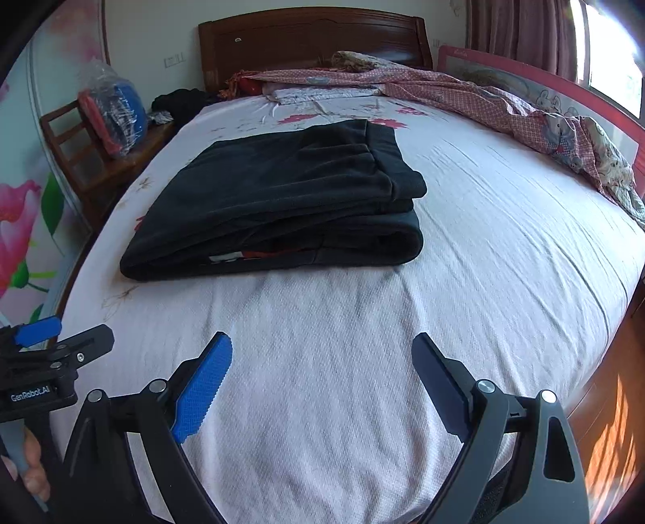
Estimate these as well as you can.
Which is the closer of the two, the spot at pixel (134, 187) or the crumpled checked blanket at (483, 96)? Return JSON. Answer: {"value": "spot at pixel (134, 187)"}
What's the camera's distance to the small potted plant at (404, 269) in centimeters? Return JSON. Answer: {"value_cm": null}
